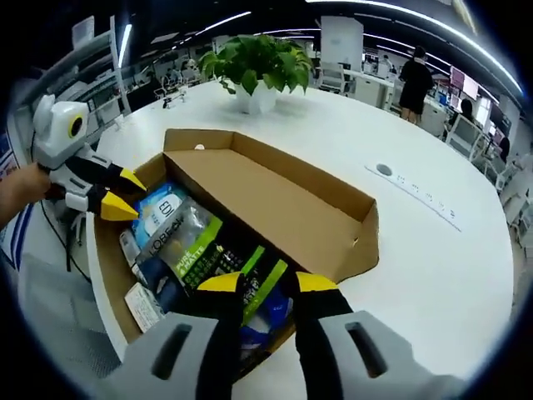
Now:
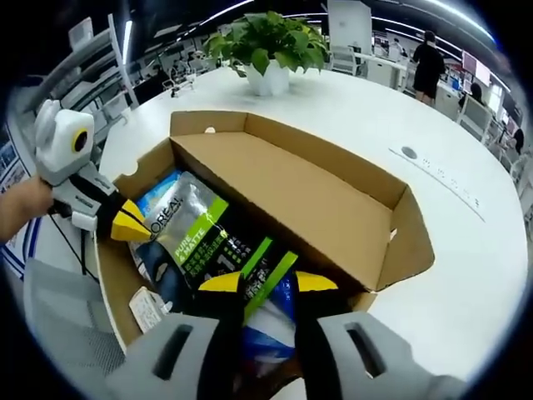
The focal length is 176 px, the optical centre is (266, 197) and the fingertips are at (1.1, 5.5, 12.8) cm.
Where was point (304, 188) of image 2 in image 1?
[279, 204]
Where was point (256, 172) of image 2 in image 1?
[238, 189]
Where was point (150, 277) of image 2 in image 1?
[147, 282]
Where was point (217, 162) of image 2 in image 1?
[206, 178]
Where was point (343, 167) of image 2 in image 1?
[318, 185]
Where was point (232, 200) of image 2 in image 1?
[217, 211]
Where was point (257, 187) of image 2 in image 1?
[240, 199]
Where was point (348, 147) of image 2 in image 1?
[321, 167]
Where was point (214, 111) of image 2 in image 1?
[204, 129]
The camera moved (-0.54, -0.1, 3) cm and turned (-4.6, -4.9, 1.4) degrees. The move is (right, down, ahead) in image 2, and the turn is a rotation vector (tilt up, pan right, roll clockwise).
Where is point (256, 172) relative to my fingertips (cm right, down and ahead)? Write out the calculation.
In image 1: (238, 189)
Lens distortion: small
With the camera's turn undone = (238, 189) rotated by (4.6, 4.9, -1.4) degrees = (253, 175)
Parallax in x = 253 − 256 = -3 px, too small to triangulate
Depth by eye ≈ 17.1 cm
Right of the camera = (x − centre x) × depth / focal length = (256 − 266) × 17.1 / 176 = -1.0 cm
Down from the camera = (y − centre y) × depth / focal length = (172 − 197) × 17.1 / 176 = -2.4 cm
From the fingertips = (right, down, depth) − fingertips = (-1.0, -2.4, 17.1) − (1.1, 5.5, 12.8) = (-2.1, -7.9, 4.3) cm
Would closing now pinch that exact spot? no
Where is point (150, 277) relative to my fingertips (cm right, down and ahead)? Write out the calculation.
In image 1: (147, 282)
Lens distortion: too large to triangulate
Depth by eye ≈ 13.9 cm
Right of the camera ≈ -12.1 cm
Down from the camera ≈ 8.4 cm
From the fingertips = (right, down, depth) − fingertips = (-12.1, 8.4, 13.9) − (1.1, 5.5, 12.8) = (-13.2, 2.9, 1.1) cm
Would closing now pinch that exact spot? no
